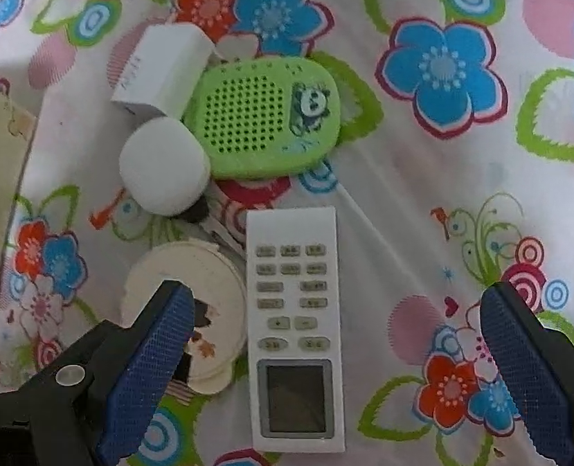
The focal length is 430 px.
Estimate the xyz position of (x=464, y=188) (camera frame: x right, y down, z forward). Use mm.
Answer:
(95, -22, 214)

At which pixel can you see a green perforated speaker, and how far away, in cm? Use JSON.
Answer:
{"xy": [267, 116], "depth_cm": 23.1}

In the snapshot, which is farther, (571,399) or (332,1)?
(332,1)

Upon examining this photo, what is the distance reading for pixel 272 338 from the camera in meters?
0.198

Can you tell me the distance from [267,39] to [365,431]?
0.236 metres

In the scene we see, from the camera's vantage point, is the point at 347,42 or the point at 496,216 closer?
the point at 496,216

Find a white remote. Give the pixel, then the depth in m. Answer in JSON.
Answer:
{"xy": [296, 327], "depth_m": 0.196}

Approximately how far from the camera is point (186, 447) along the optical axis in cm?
21.3

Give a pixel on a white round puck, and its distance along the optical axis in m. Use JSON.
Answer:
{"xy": [165, 166], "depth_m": 0.216}

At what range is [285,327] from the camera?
7.75 inches

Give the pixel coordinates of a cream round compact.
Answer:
[194,314]

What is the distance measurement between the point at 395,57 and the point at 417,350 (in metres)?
0.169

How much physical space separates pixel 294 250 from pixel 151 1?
0.716 ft

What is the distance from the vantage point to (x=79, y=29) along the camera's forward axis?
27.9cm

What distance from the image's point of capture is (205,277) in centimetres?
22.0

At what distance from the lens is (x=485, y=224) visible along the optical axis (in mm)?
209

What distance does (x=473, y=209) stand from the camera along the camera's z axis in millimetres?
211

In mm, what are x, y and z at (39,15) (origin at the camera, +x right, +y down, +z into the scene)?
(-225, -178, 293)

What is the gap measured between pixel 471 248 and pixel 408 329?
0.054 m

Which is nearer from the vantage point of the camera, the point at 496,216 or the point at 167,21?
the point at 496,216

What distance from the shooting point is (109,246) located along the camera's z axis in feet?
0.791

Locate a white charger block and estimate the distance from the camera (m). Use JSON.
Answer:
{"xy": [163, 71], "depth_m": 0.220}
